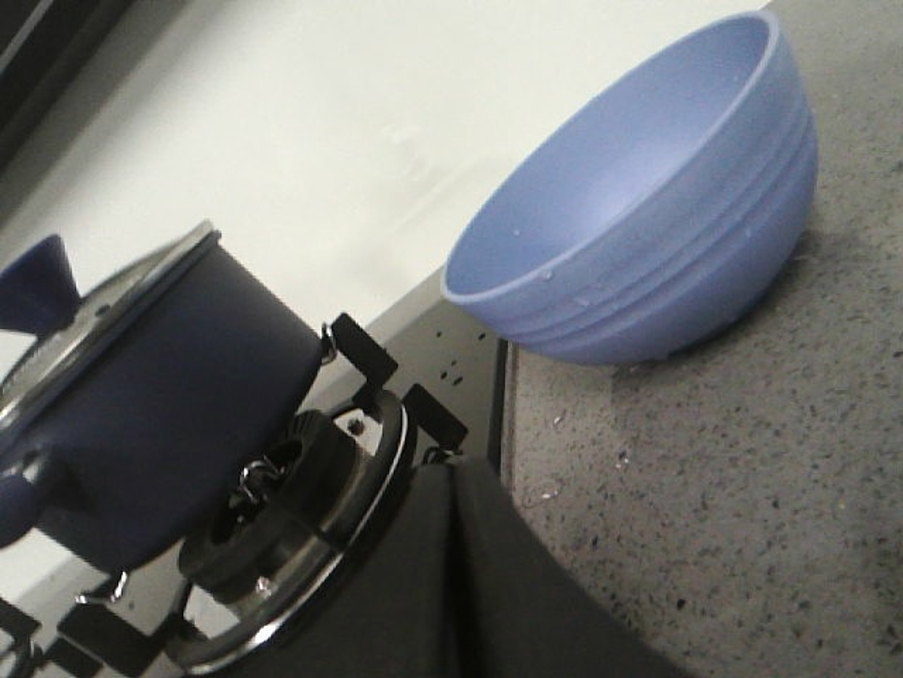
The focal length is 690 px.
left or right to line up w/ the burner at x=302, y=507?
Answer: Left, that's it.
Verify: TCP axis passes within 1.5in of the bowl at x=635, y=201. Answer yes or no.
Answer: no
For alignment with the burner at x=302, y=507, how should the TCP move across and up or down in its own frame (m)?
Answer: Aligning the claw with the burner at x=302, y=507 in the end effector's frame takes 0.071m to the left and 0.124m down.
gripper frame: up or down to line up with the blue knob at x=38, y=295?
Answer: In the tool frame, the vertical direction toward the blue knob at x=38, y=295 is down.
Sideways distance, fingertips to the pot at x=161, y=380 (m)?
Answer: Roughly 0.119m to the left for the pot at x=161, y=380.
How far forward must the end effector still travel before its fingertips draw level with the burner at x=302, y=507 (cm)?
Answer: 17.7cm ahead.
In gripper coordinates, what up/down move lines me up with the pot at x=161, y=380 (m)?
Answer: The TCP, moving up or down in the gripper's frame to center on the pot at x=161, y=380, needs to go 0.050m down.
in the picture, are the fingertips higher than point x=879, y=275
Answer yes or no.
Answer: No.
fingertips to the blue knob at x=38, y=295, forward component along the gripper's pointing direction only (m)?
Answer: Approximately 0.211m.
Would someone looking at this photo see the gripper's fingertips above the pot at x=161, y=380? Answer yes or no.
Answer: No.
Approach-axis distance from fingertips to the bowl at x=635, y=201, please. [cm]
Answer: 8.8cm ahead.
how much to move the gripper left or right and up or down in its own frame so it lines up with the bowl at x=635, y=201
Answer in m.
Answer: To center the bowl at x=635, y=201 on the tool axis, the gripper moves 0.049m to the right and 0.036m up.
